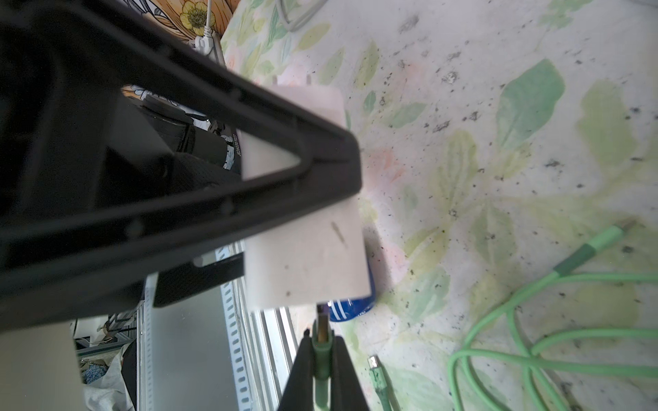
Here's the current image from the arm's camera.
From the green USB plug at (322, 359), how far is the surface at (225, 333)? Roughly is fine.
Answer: Roughly 12 inches.
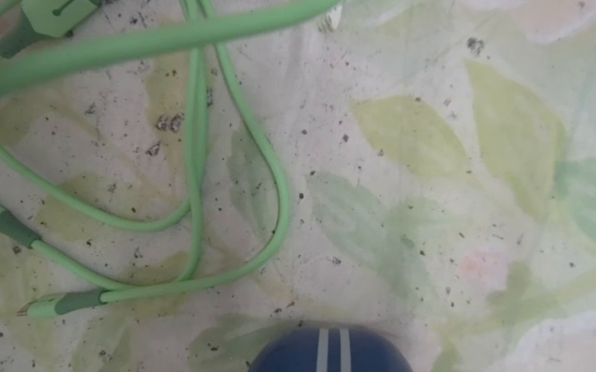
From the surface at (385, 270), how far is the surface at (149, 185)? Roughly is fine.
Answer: Roughly 4 inches.
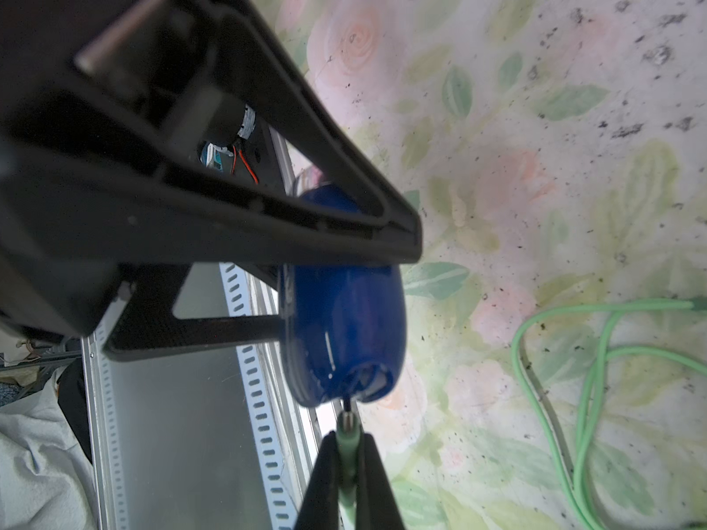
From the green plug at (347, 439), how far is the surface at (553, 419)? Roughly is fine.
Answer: Roughly 6 inches.
